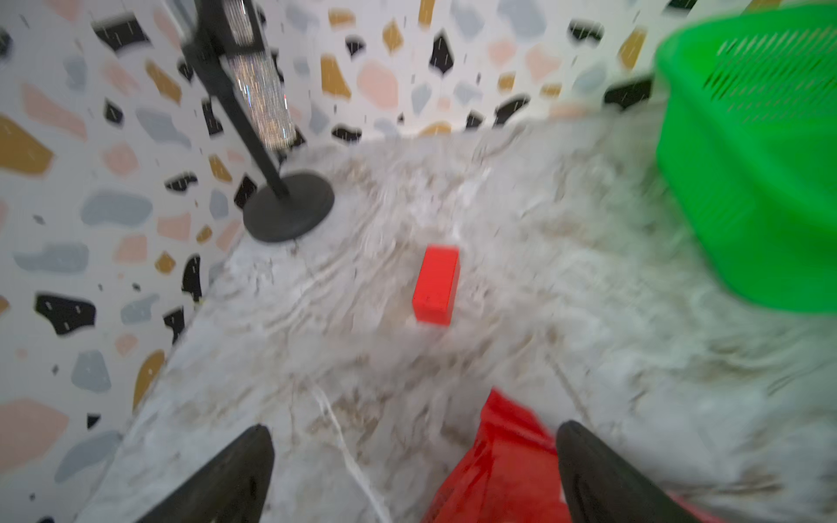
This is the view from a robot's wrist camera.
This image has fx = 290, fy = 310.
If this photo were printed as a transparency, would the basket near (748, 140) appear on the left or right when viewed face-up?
Right.
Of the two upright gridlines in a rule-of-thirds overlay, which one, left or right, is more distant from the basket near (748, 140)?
Left.
